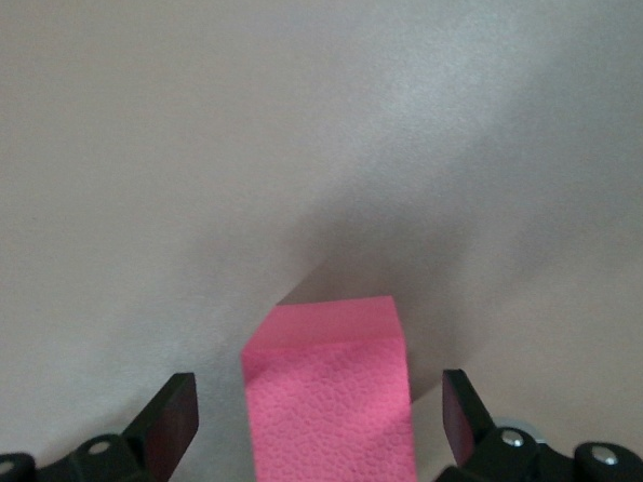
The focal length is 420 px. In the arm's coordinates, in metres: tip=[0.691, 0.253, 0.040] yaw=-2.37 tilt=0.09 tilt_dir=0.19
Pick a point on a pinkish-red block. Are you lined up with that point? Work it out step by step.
Pinkish-red block: at (330, 396)
Spot straight below the gripper: (320, 376)
Offset right in the image ≈ 0.006 m
Offset up in the image ≈ 0.000 m
Image right, in the arm's axes = (cos(yaw), sin(yaw)) = (cos(-2.37), sin(-2.37)) = (-0.717, -0.697)
Image up, in the arm's axes = (-sin(yaw), cos(yaw)) = (0.697, -0.717)
Move = offset right · image right + offset up · image up = 0.006 · (-0.717, -0.697) + 0.000 · (0.697, -0.717) = (-0.004, -0.004) m
Target = tip + move = (0.691, 0.253) + (-0.004, -0.004) = (0.687, 0.249) m
Length of the move = √((-0.004)² + (-0.004)²) = 0.006 m
Lined up (within 0.02 m)? 0.006 < 0.02, so yes
